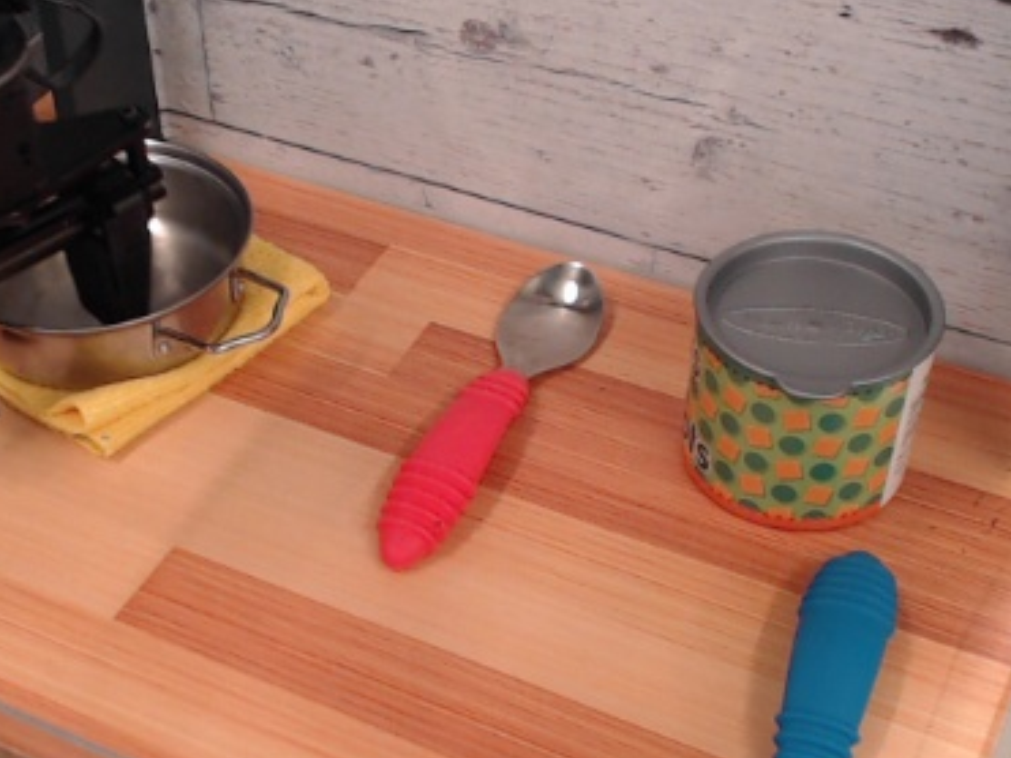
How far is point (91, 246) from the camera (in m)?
0.501
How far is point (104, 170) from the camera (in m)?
0.480
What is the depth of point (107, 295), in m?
0.508
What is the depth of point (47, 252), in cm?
48.1
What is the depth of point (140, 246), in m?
0.491
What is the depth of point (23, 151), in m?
0.445
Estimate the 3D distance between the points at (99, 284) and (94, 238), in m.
0.021
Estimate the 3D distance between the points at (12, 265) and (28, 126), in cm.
4.8
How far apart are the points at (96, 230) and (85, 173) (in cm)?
1.7
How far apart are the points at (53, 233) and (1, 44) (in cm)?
6.9
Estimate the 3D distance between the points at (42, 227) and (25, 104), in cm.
4.7
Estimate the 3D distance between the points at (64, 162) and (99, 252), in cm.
3.5
